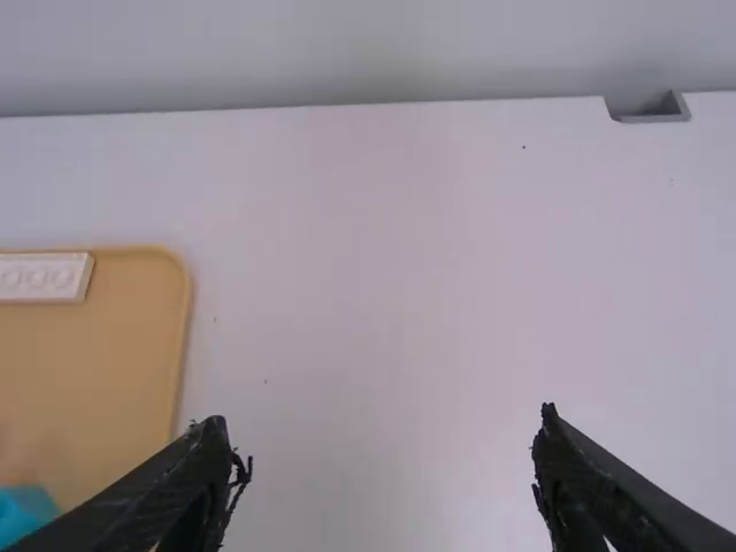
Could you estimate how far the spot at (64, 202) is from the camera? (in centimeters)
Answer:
Approximately 33.0 centimeters
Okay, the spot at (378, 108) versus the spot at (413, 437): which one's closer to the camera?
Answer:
The spot at (413, 437)
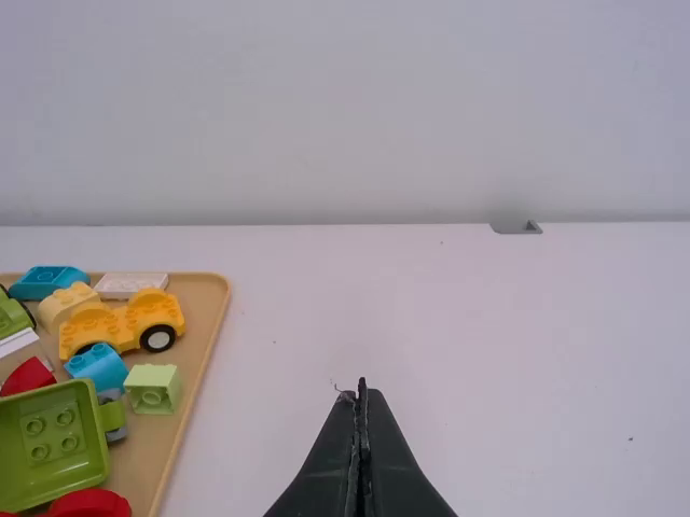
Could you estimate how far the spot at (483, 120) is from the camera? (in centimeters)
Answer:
Approximately 53.3 centimeters
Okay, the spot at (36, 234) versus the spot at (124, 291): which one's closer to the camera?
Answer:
The spot at (124, 291)
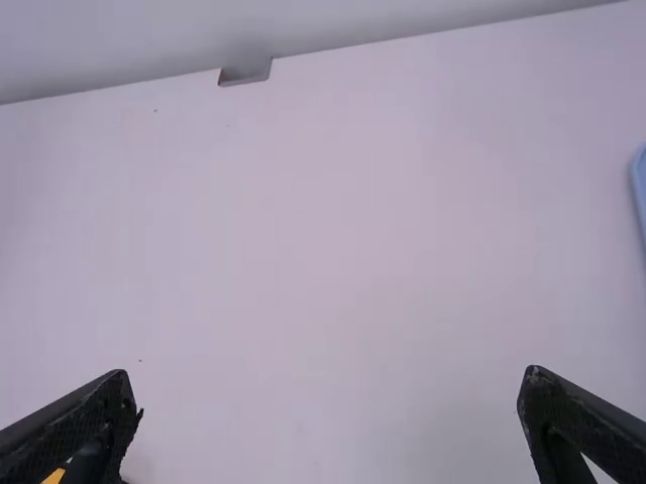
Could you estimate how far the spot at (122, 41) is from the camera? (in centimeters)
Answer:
Approximately 47.4 centimeters
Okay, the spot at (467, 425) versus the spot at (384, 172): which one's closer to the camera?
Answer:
The spot at (467, 425)
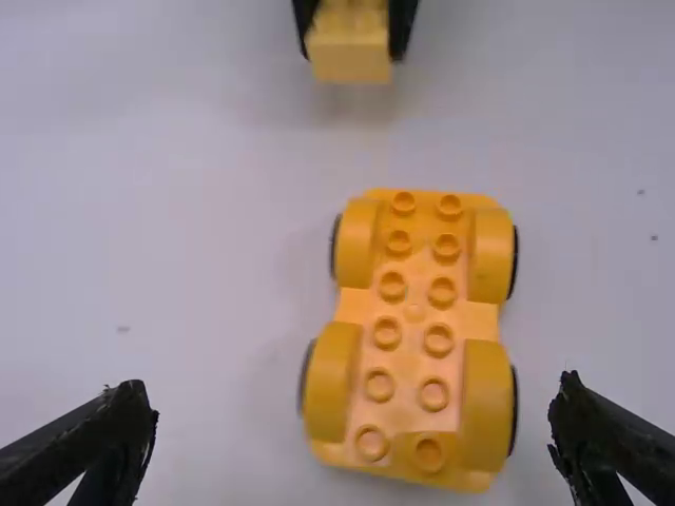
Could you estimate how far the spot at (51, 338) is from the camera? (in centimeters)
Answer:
Approximately 16.6 centimeters
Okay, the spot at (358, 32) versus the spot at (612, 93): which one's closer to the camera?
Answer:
The spot at (358, 32)
